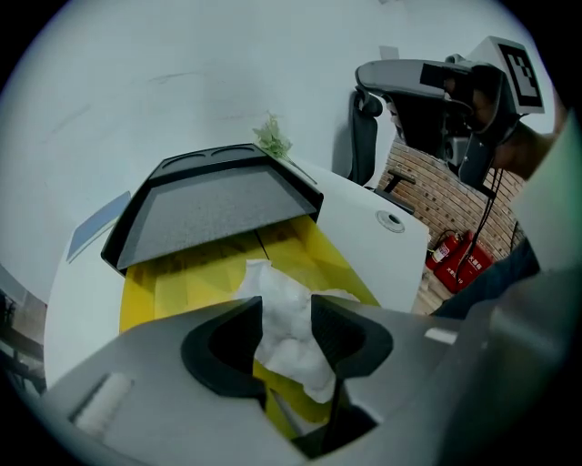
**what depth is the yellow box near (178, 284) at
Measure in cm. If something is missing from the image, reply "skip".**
11.4

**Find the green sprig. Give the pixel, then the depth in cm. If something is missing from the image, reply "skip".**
(271, 138), 40.6 centimetres

